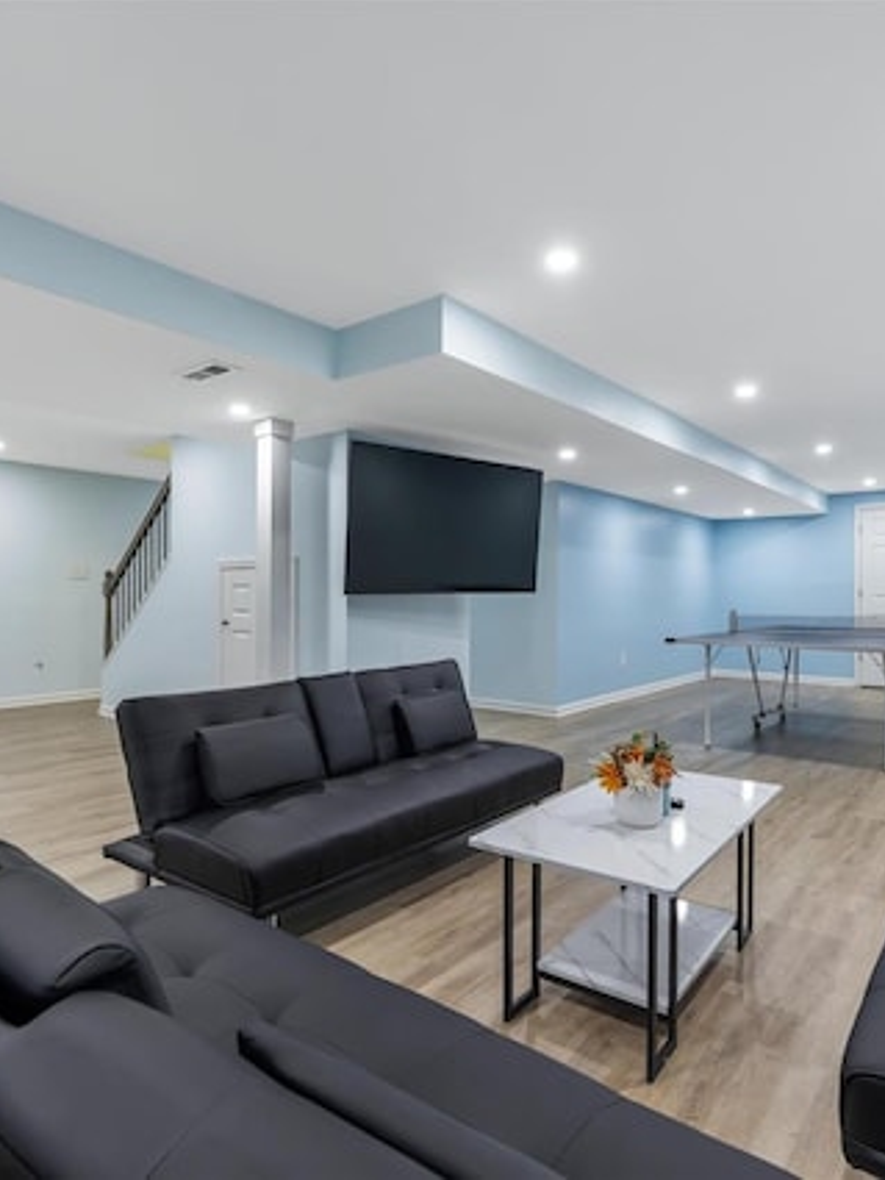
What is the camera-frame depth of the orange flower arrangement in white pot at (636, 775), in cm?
232.2
